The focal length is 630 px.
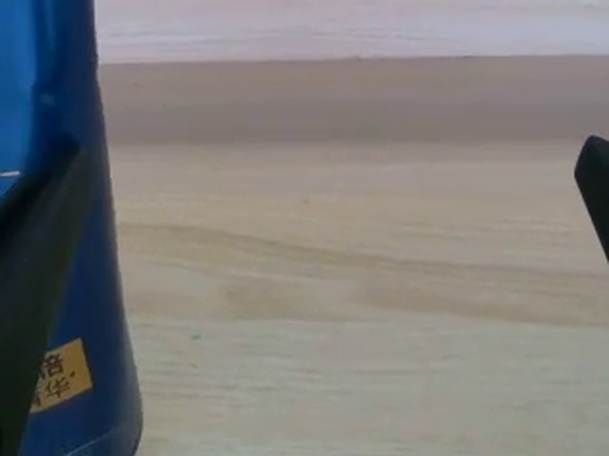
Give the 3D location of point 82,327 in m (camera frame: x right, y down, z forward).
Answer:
(-0.048, 0.021, 0.136)

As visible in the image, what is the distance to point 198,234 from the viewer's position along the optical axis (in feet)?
1.04

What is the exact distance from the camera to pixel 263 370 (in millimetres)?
246

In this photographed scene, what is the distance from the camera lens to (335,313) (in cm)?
26.9

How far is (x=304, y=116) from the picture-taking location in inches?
16.25

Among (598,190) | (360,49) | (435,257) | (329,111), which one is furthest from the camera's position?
(360,49)

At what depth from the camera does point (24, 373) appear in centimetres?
9.0

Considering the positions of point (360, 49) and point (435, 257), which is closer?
point (435, 257)

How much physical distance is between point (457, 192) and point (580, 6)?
21.6 centimetres

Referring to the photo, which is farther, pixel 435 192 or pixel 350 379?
pixel 435 192

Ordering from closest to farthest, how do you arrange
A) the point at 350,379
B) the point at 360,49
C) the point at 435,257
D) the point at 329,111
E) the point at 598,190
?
the point at 598,190, the point at 350,379, the point at 435,257, the point at 329,111, the point at 360,49

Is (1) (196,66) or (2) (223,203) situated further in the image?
(1) (196,66)

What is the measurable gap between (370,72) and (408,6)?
0.06 m

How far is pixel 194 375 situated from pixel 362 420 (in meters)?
0.07

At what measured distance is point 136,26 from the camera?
490mm

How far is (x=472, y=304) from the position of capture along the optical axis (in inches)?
10.60

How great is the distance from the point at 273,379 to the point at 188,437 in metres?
0.04

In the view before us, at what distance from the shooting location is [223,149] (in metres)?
0.38

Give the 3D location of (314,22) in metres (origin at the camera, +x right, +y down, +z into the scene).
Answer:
(0.007, -0.158, 0.476)

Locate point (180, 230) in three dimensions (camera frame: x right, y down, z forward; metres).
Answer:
(-0.063, 0.001, 0.320)

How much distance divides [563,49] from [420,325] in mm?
309

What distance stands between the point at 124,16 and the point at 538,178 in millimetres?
335

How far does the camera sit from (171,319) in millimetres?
270
